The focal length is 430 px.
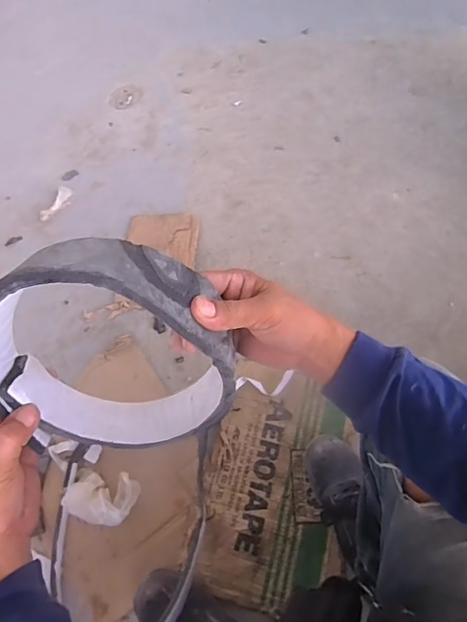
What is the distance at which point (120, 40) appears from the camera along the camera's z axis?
1.460 metres

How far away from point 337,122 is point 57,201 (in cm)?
81.4

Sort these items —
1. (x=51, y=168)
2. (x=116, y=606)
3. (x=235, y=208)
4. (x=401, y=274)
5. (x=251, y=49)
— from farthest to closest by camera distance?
(x=251, y=49), (x=51, y=168), (x=235, y=208), (x=401, y=274), (x=116, y=606)

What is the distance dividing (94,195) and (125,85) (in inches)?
17.65

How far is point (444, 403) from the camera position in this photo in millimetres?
377

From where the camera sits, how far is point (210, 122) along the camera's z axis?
1.240 m

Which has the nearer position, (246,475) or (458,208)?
(246,475)

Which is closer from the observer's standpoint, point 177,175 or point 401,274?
point 401,274

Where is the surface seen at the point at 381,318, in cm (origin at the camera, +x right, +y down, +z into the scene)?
(32.5, 1.6, 93.4)

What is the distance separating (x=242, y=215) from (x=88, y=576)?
83.0 centimetres

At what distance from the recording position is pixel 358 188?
1091mm

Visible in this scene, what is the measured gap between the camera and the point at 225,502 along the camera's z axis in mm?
821

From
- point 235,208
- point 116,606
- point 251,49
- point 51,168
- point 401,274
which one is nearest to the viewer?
point 116,606

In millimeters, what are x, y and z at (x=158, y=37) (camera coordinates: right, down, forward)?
(-263, -964, 1461)

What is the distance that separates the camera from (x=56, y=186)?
118.0 centimetres

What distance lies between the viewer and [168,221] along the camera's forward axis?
107.9 cm

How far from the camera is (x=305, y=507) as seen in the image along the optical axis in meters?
0.812

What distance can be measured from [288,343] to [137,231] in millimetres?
790

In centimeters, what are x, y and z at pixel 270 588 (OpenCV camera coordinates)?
(6.5, 48.0, 76.8)

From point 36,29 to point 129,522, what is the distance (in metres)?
1.621

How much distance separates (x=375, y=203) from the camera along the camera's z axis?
1.066 meters

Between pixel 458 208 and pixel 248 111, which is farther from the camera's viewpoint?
pixel 248 111

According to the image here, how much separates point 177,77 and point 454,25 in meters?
0.959
